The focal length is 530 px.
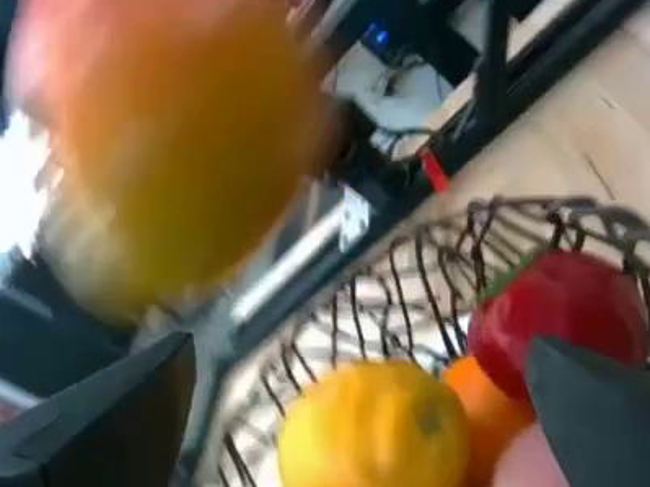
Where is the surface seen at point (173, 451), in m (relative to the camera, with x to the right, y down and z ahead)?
(-0.027, 0.037, 0.093)

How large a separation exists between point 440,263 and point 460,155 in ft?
0.431

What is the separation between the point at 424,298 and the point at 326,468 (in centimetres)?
30.7

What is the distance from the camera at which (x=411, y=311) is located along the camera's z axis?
0.509 metres

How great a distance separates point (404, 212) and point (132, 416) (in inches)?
21.78

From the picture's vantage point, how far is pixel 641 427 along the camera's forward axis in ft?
0.243

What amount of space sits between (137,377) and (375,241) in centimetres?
56.3

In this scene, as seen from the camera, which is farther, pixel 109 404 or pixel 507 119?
pixel 507 119

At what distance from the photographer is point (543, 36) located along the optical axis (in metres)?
0.539

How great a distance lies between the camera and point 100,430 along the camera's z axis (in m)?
0.067

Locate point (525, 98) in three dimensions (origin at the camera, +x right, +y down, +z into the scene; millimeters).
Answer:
(204, -147, 546)

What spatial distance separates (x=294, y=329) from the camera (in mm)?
705

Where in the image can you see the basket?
(572, 225)

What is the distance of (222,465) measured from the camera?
620mm

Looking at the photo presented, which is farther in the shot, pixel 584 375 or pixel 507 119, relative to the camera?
pixel 507 119

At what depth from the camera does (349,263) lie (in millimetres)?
657

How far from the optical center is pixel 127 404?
75 mm

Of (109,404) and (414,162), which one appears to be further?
(414,162)
